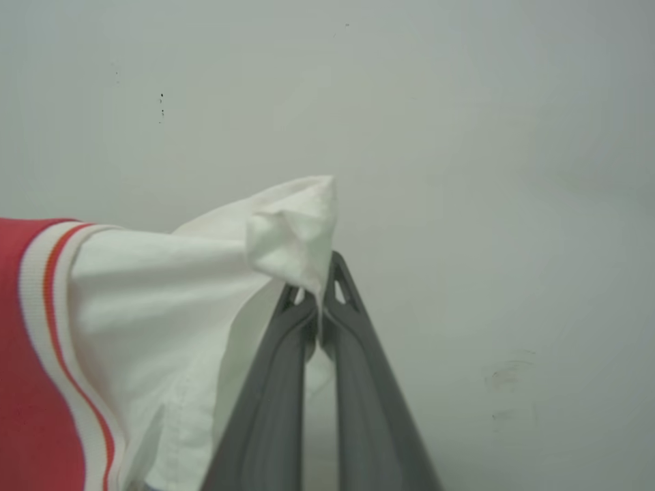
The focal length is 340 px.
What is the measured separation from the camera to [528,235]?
52.2cm

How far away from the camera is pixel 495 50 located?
0.452 metres

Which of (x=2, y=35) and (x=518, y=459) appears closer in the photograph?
(x=2, y=35)

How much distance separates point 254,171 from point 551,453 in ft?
2.541

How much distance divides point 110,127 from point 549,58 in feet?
2.239

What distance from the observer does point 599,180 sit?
1.595 ft

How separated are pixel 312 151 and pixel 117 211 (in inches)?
14.91

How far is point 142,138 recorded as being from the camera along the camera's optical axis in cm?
54.6

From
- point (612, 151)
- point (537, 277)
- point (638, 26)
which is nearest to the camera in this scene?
point (638, 26)

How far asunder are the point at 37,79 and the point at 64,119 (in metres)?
0.079

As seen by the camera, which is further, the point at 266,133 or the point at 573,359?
the point at 573,359

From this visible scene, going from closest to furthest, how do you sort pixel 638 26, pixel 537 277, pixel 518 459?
pixel 638 26 < pixel 537 277 < pixel 518 459

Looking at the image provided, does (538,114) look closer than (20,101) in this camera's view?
Yes

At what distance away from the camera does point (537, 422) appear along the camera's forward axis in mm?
623

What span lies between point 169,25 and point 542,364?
83.1 centimetres

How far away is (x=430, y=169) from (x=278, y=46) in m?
0.292

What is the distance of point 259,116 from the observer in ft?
1.686

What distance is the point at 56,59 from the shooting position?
20.46 inches

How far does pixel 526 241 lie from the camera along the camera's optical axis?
52.6cm

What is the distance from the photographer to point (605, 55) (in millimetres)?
430

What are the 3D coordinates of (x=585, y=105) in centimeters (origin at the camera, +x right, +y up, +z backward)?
(35.9, 19.5, -45.9)

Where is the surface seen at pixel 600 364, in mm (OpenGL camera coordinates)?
(473, -207, -575)

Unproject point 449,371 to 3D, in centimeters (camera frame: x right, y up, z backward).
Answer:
(22.1, -22.9, -61.0)
